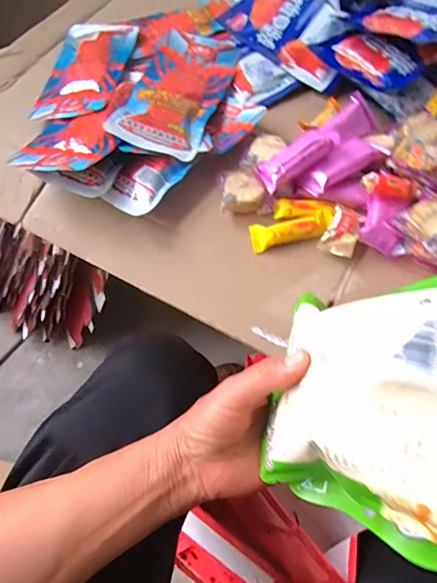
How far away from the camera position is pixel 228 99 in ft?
1.689

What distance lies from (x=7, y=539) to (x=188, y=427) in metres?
0.131

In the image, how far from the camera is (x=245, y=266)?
431mm

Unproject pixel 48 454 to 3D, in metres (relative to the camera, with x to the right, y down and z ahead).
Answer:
(-0.130, 0.125, 0.332)

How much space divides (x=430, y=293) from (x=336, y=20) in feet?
1.484

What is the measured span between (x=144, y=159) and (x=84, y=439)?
27.7 cm

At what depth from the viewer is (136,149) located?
0.447 metres

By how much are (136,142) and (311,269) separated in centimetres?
22.3

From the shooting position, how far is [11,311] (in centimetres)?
83.4

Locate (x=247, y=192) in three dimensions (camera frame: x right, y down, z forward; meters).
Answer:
(0.029, -0.099, 0.434)

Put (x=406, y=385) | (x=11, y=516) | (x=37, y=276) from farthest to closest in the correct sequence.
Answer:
(x=37, y=276), (x=11, y=516), (x=406, y=385)

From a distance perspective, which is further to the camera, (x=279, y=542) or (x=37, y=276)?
(x=37, y=276)

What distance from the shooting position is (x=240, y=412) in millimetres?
281

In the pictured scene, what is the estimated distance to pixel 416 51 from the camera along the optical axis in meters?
0.493

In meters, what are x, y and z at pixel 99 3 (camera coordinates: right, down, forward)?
(-0.175, -0.424, 0.639)

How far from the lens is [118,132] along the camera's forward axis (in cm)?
44.6

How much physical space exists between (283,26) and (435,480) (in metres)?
0.546

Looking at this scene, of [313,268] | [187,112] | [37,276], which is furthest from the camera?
[37,276]

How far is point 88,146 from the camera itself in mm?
450

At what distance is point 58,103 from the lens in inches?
19.92

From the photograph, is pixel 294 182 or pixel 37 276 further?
pixel 37 276

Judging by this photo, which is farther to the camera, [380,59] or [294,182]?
[380,59]

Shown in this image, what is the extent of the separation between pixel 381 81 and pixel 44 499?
51.9cm
